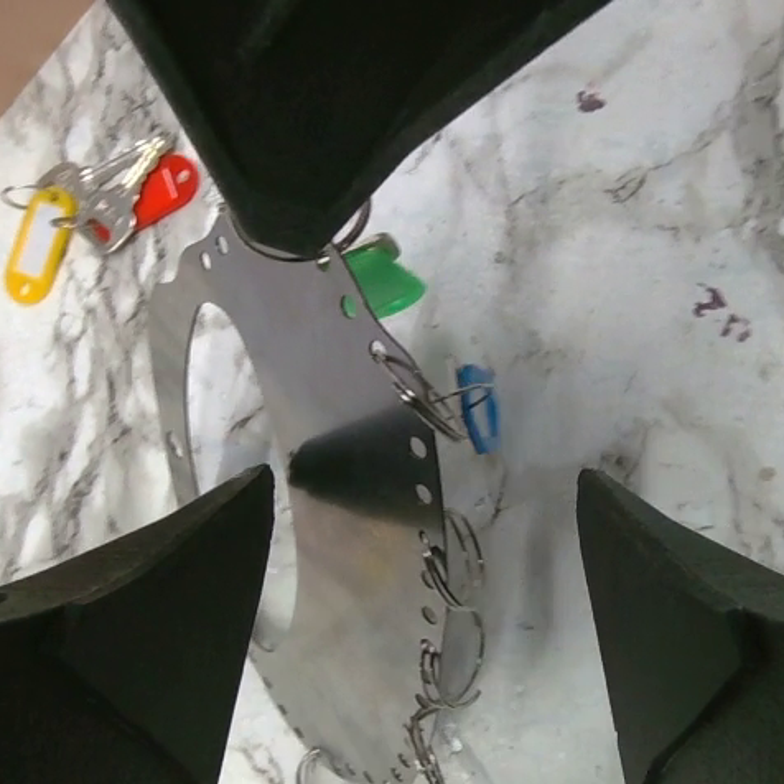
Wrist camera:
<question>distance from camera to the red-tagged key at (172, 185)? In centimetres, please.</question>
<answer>24.9 cm.</answer>
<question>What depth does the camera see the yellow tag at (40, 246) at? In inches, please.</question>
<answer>10.1 in.</answer>
